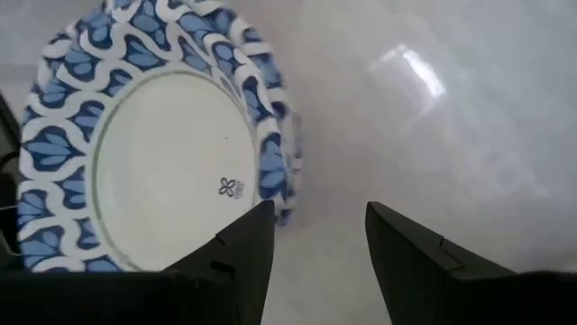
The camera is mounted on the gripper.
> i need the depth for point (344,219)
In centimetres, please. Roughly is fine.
Roughly 21 centimetres.
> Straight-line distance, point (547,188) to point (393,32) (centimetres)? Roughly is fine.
Roughly 14 centimetres.
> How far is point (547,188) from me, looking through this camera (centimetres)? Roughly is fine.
Roughly 18 centimetres.
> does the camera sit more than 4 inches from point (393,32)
Yep.
